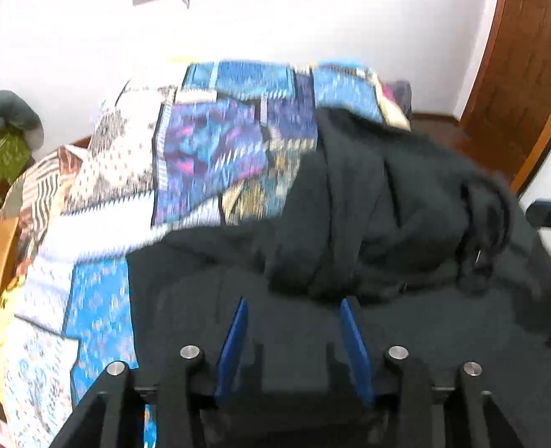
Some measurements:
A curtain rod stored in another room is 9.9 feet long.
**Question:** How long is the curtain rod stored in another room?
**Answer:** The curtain rod is 9.9 feet long.

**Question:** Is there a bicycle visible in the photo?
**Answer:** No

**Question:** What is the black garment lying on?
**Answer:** The black garment is lying on a colourful patchwork cover.

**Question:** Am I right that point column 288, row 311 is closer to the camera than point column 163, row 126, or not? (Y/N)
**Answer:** Y

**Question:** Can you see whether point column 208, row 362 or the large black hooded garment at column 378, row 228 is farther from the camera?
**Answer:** That would be the large black hooded garment at column 378, row 228.

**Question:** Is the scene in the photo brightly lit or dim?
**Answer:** Bright

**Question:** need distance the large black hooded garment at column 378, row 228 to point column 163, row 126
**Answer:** I'd say 16 inches.

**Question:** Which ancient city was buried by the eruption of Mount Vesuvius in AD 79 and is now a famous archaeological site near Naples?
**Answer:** The city was Pompeii.

